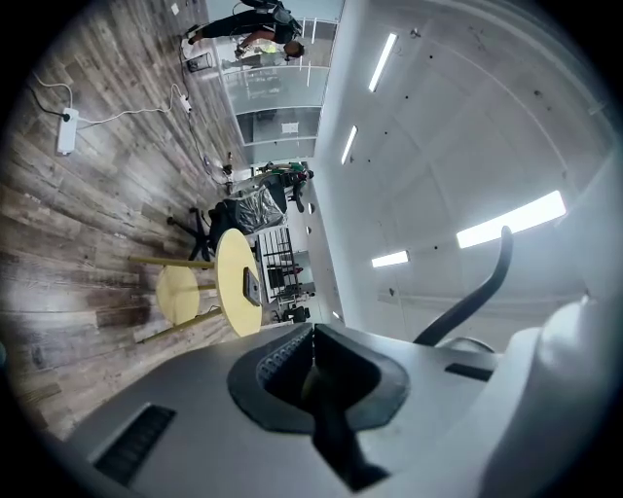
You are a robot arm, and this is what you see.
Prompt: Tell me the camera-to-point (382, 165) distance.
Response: Approx. 11.6 feet

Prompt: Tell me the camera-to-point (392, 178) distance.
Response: Approx. 10.8 feet

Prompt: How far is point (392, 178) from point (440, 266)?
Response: Approx. 7.9 feet

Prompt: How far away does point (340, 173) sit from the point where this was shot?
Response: Approx. 16.9 feet

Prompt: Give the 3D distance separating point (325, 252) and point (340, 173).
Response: Approx. 10.4 feet

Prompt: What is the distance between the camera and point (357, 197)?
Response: Approx. 16.0 feet

